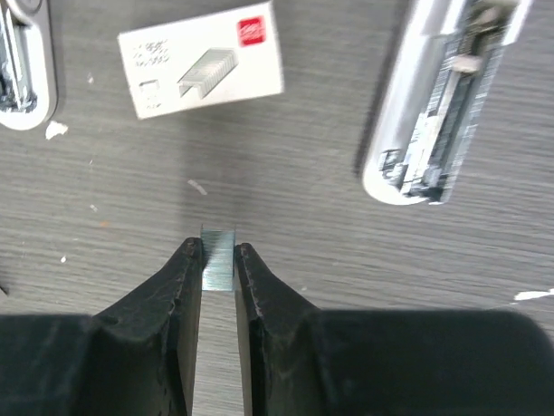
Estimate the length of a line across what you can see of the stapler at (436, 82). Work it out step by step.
Actual size: about 3.5 cm
Edge pixels: (389, 63), (484, 101)
Size in the image = sqrt((484 - 389)^2 + (101 - 63)^2) = 102 px
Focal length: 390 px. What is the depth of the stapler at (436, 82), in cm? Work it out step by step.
Depth = focal length * actual size / size in the image = 390 * 3.5 / 102 = 13.4 cm
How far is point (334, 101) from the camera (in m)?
0.154
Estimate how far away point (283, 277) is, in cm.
18.5
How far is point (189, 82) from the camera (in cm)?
13.8
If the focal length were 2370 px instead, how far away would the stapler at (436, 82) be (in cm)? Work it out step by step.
Depth = focal length * actual size / size in the image = 2370 * 3.5 / 102 = 81.3 cm
